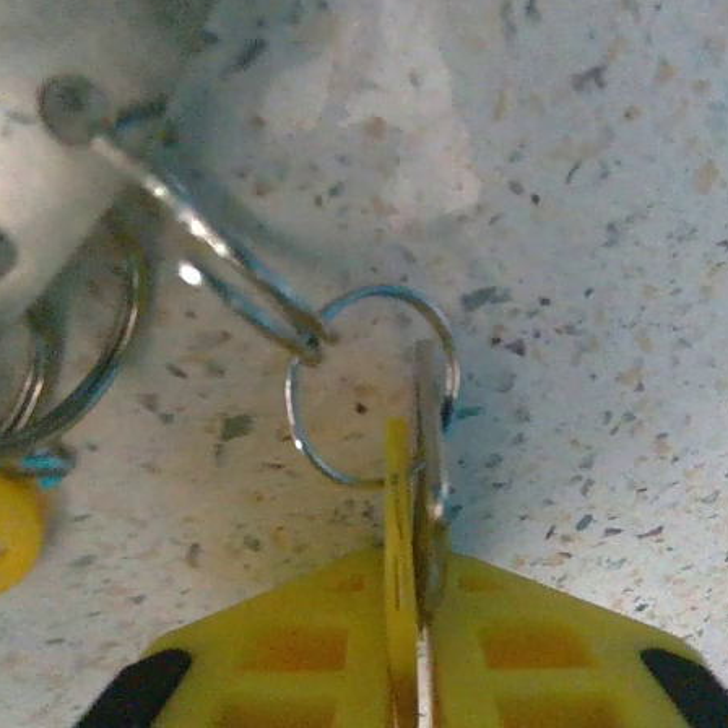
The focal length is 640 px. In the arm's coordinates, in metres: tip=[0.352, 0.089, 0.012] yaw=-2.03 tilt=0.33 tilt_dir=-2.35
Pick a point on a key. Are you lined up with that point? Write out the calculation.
Key: at (420, 437)
Spot straight below the gripper: (409, 574)
Offset right in the image ≈ 0.002 m
Offset up in the image ≈ 0.028 m
Image right, in the arm's axes = (cos(yaw), sin(yaw)) = (cos(-2.03), sin(-2.03)) = (-0.443, -0.896)
Image up, in the arm's axes = (-sin(yaw), cos(yaw)) = (0.896, -0.443)
Move = offset right × image right + offset up × image up = 0.002 × (-0.443, -0.896) + 0.028 × (0.896, -0.443) = (0.024, -0.014) m
New position = tip + move = (0.352, 0.089) + (0.024, -0.014) = (0.376, 0.075) m
Distance to move = √(0.024² + (-0.014)²) = 0.028 m
Lined up (within 0.02 m)? 0.028 ≥ 0.02, so no
